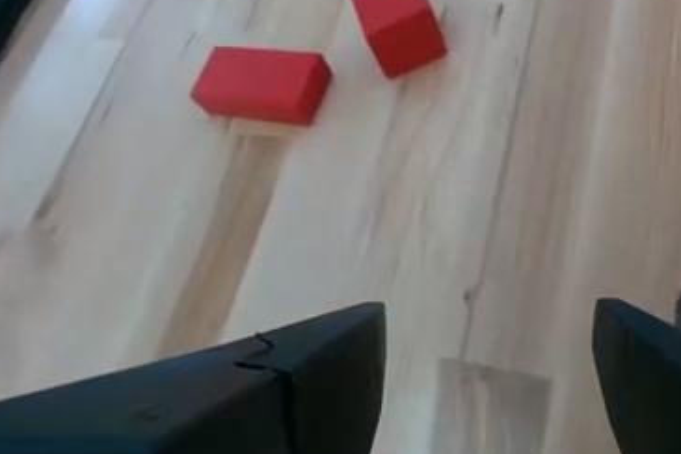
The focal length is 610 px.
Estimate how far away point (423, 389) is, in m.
0.212
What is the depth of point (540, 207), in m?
0.229
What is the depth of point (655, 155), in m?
0.225
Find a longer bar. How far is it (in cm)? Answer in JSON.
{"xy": [261, 84], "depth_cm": 27.3}
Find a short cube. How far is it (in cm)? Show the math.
Pixel: (397, 19)
Edges: (365, 37), (432, 8)
Apparent size = √((432 - 365)² + (37 - 8)²) = 73 px
Real size ≈ 3.0 cm
Distance = focal length · real size / apparent size = 610 · 3.0 / 73 = 25.1 cm
